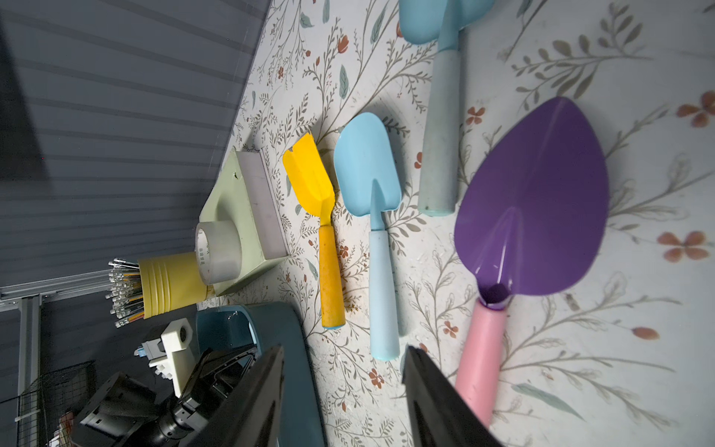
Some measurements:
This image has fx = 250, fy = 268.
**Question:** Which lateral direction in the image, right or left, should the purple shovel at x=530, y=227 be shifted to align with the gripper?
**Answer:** left

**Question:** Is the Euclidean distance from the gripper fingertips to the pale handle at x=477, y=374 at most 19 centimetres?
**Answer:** yes

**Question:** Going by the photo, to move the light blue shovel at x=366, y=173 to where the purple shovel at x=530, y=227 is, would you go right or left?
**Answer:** right

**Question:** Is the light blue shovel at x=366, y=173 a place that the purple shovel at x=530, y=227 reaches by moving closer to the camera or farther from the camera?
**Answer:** farther

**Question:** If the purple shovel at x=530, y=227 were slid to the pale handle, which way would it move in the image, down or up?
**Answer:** down

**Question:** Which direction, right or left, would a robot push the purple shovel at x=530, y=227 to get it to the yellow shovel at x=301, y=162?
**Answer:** left

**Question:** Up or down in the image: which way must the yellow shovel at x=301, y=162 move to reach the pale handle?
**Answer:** down

